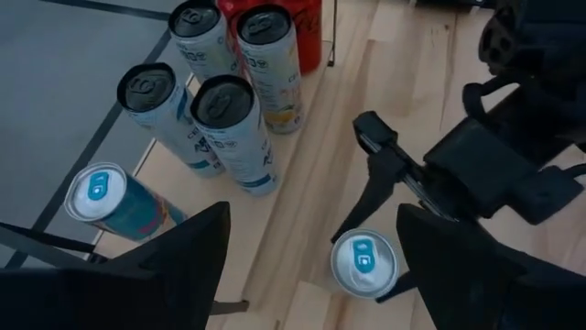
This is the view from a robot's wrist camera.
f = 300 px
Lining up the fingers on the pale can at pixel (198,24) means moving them 10.7 cm left and 9.0 cm up.
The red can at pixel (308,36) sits 33.3 cm from the gripper's fingertips.
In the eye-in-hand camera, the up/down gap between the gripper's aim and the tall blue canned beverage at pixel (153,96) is 2.6 cm up.
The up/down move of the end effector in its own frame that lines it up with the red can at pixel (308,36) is 8.5 cm up.
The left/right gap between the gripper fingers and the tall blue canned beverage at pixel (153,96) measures 13.3 cm left.
